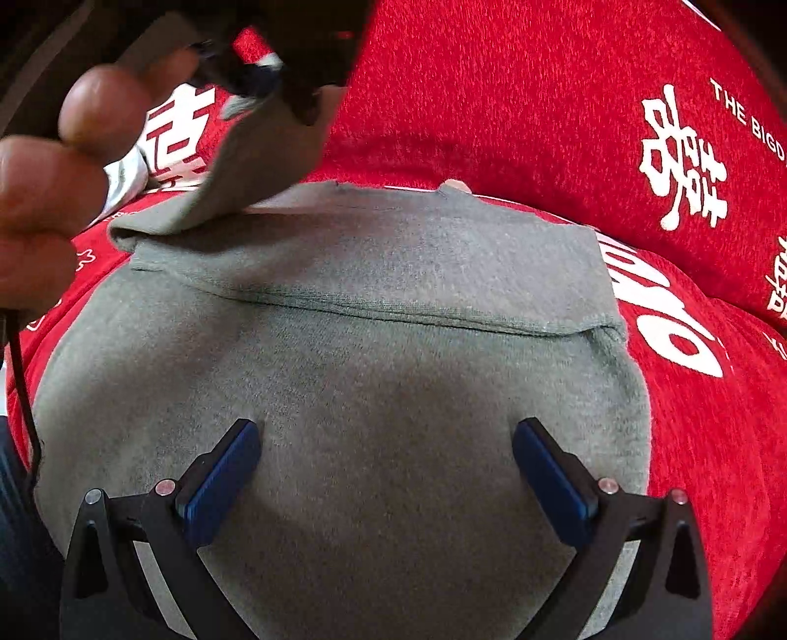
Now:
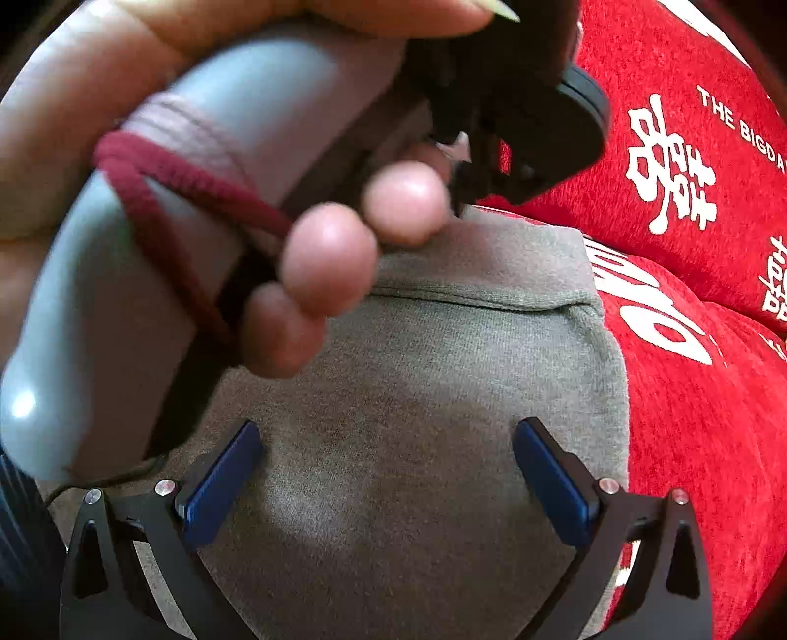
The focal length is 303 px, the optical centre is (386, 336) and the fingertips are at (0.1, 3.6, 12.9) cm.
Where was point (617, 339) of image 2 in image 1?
[639, 364]
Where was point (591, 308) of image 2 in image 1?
[615, 332]
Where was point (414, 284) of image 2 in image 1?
[426, 309]
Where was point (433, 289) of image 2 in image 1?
[448, 315]
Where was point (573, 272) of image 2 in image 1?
[594, 287]
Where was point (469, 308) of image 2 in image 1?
[486, 333]
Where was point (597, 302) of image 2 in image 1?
[621, 325]
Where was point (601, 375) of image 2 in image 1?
[626, 413]
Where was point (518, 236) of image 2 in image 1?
[532, 239]
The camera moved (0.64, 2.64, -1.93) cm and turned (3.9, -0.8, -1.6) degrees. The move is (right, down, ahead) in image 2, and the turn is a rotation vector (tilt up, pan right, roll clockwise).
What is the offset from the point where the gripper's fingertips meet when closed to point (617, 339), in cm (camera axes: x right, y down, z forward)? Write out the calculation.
In image 1: (639, 364)
Lens distortion: too large to triangulate
Estimated depth ≈ 15.7 cm
Right of the camera ≈ 15.3 cm
Down from the camera ≈ 0.3 cm
From the fingertips = (right, down, depth) - fingertips = (15.3, 0.3, 15.7) - (0.1, 3.6, 12.9) = (15.2, -3.3, 2.8) cm
If I closed now, would that point be between the fingertips? no
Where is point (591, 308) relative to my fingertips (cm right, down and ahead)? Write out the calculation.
In image 1: (615, 332)
Lens distortion: too large to triangulate
Estimated depth ≈ 14.7 cm
Right of the camera ≈ 12.0 cm
Down from the camera ≈ -1.6 cm
From the fingertips = (right, down, depth) - fingertips = (12.0, -1.6, 14.7) - (0.1, 3.6, 12.9) = (11.9, -5.2, 1.8) cm
If I closed now, would that point be between the fingertips? no
